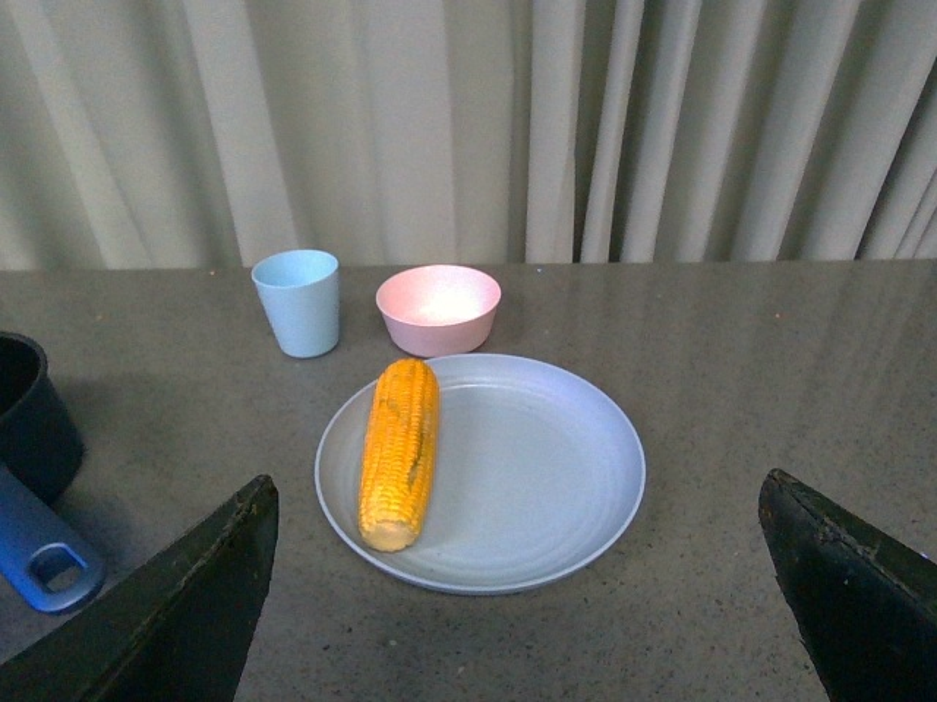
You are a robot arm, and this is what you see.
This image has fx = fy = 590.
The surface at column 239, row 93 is 8.0 inches above the work surface.
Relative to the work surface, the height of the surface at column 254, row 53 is 9.4 inches.
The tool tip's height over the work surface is 9.1 inches.
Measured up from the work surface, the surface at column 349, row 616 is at 0.0 inches.
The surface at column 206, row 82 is 8.4 inches above the work surface.
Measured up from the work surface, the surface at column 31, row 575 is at 3.4 inches.
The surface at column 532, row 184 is 3.8 inches above the work surface.
